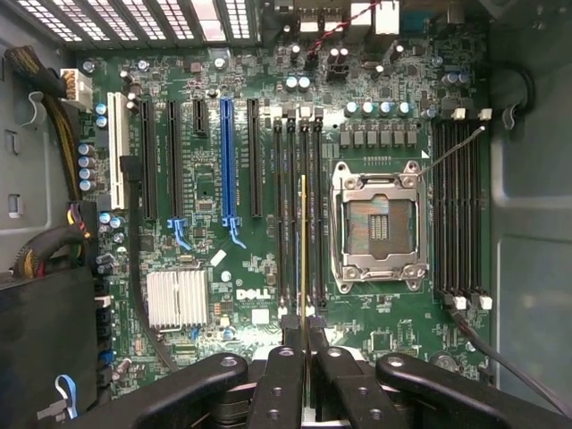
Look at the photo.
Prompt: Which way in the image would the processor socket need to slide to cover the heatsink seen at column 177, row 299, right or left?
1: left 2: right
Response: 1

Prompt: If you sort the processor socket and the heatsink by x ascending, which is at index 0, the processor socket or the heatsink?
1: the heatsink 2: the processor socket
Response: 1

